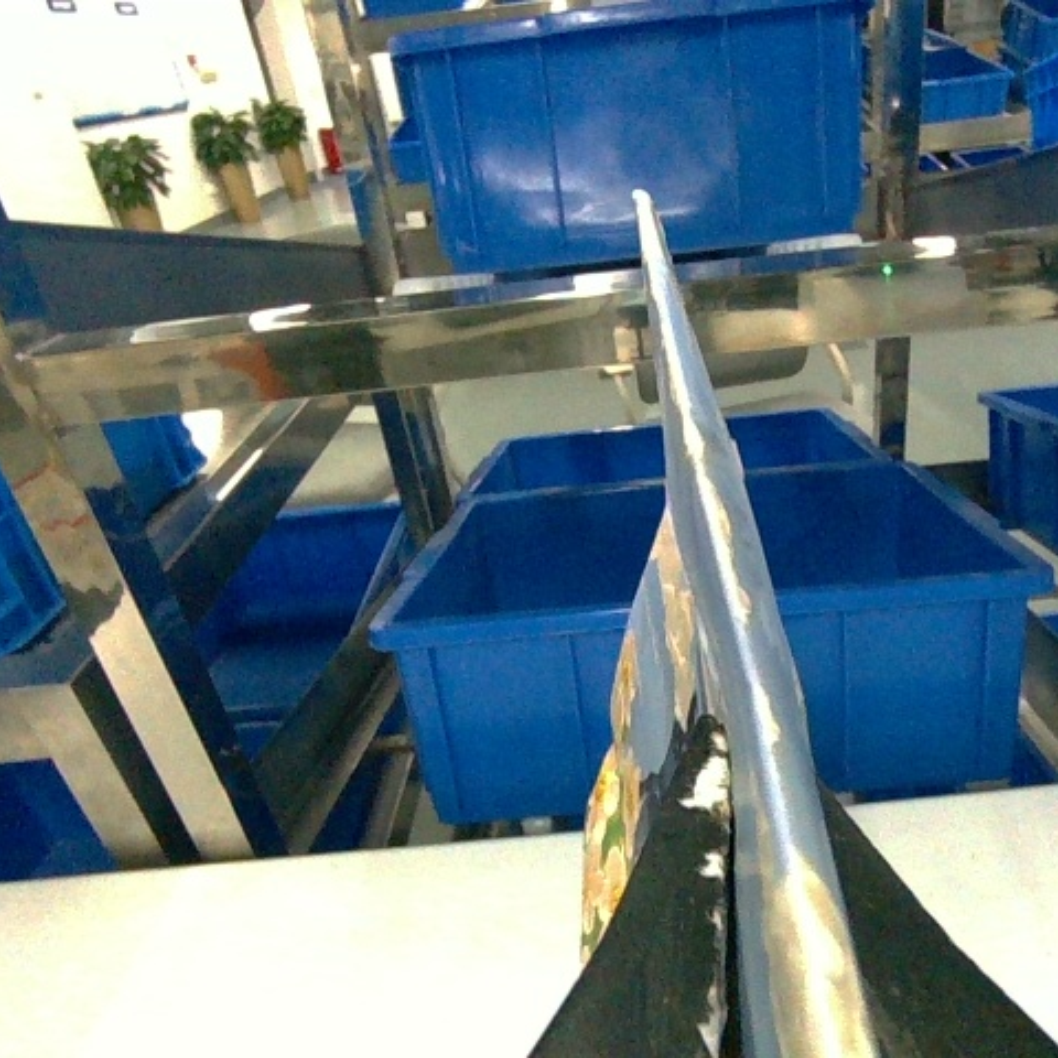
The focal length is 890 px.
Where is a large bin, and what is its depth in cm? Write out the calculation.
Position in the image: (710, 104)
Edge pixels: (428, 154), (859, 105)
Size in the image = √((859 - 428)² + (154 - 105)²) = 434 px
Physical size ≈ 32.8 cm
Distance from the camera = focal length · physical size / size in the image = 890 · 32.8 / 434 = 67.3 cm
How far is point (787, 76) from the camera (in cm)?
64.7
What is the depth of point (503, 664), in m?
0.631
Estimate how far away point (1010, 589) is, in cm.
60.0
